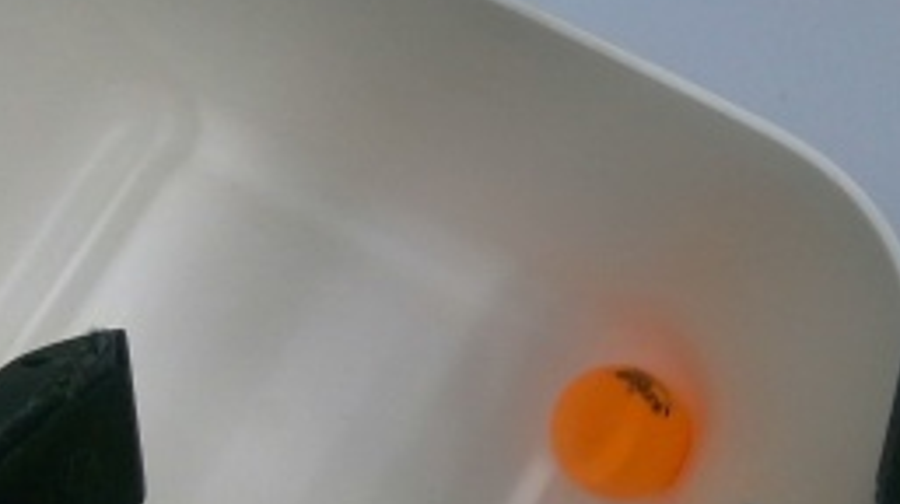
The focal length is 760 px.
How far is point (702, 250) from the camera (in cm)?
15.9
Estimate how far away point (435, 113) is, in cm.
17.8
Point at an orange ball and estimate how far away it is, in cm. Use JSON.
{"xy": [625, 428], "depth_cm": 23.2}
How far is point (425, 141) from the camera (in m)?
0.200
